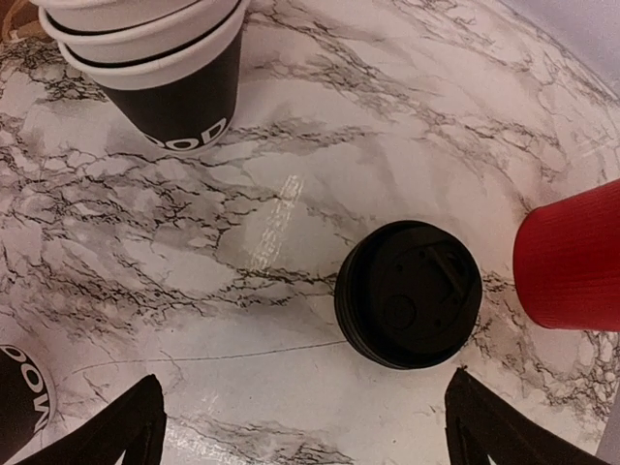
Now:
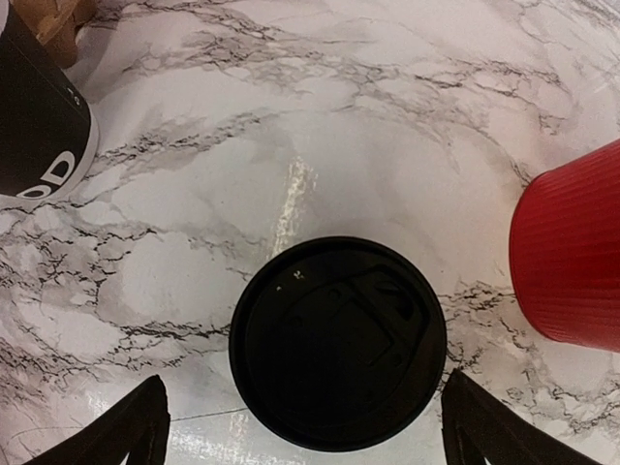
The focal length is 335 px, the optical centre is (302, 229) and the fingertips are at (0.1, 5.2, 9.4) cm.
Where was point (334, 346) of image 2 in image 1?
[419, 288]
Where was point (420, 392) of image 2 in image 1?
[461, 335]
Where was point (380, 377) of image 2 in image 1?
[444, 312]
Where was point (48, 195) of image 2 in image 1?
[189, 149]
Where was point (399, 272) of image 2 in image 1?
[459, 246]
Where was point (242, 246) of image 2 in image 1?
[347, 220]
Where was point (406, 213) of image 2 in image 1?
[453, 217]
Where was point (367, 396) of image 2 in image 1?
[435, 325]
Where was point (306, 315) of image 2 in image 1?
[403, 265]
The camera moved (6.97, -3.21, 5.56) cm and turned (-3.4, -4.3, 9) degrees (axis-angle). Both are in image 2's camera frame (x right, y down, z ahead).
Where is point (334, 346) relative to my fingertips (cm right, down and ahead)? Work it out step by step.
In image 1: (419, 288)
Lens distortion: small
Without the rotation = (419, 288) rotated by (3.4, 4.3, -9) degrees = (453, 248)
Shift in x = 453 - 334 = 119 px
Pixels from centre = 453 - 302 = 151 px
Depth = (focal length × move right - pixels from centre × move ahead) / shift = (335 × 6.97 - 151 × 5.56) / 119 = (2334.95 - 839.56) / 119 = 1495.39 / 119 = 12.6 cm
Right of the camera ≈ 1.3 cm
Down from the camera ≈ 4.6 cm
Offset = (right, down, depth) - fingertips = (1.3, 4.6, 12.6) - (0.1, 5.2, 9.4) = (1.2, -0.6, 3.2) cm
Between the fingers? no
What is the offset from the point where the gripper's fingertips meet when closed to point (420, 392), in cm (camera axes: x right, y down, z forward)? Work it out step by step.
In image 1: (461, 335)
Lens distortion: too large to triangulate
Depth ≈ 11.0 cm
Right of the camera ≈ 4.5 cm
Down from the camera ≈ 6.1 cm
Offset = (right, down, depth) - fingertips = (4.5, 6.1, 11.0) - (0.1, 5.2, 9.4) = (4.4, 0.9, 1.6) cm
Between the fingers? maybe
